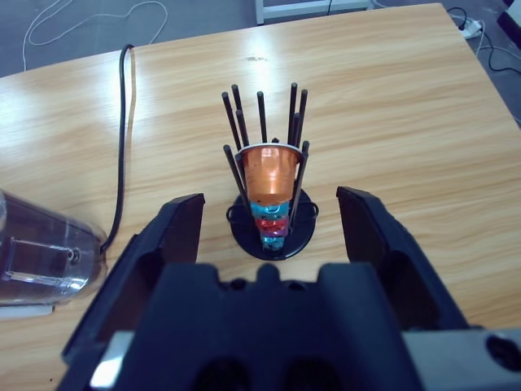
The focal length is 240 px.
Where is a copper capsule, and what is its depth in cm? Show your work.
Location: (270, 163)
Opposite edges: (270, 143), (270, 204)
Apparent size = 204 - 143 = 61 px
Physical size ≈ 3.1 cm
Distance from the camera = focal length * physical size / apparent size = 240 * 3.1 / 61 = 12.2 cm
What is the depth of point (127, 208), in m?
0.329
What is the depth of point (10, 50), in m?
1.486
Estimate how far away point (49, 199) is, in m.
0.335
